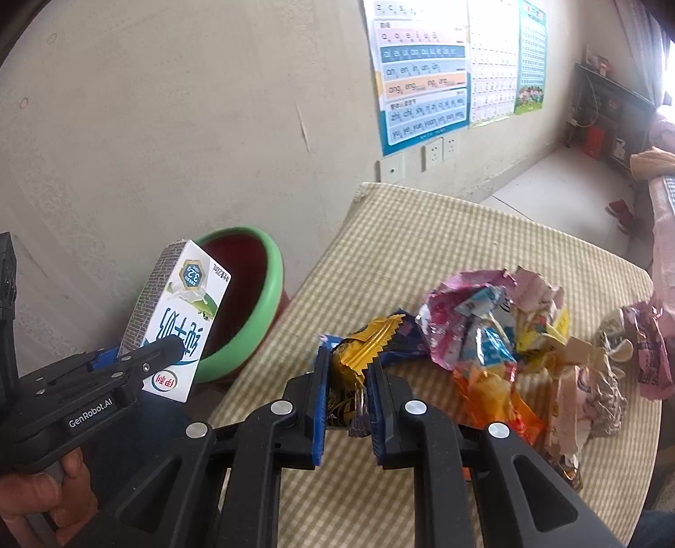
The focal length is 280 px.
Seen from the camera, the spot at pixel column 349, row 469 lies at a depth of 0.201 m.
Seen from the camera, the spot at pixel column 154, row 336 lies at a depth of 0.145 m.
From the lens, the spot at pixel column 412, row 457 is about 0.059 m away.
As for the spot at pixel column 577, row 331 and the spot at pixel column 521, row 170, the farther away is the spot at pixel column 521, row 170.
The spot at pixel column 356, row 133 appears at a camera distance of 0.561 m.
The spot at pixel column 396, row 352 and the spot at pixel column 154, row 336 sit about 0.201 m from each other.
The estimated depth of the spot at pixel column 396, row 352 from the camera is 0.242 m.
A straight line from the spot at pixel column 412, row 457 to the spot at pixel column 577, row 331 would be 0.319 m long.
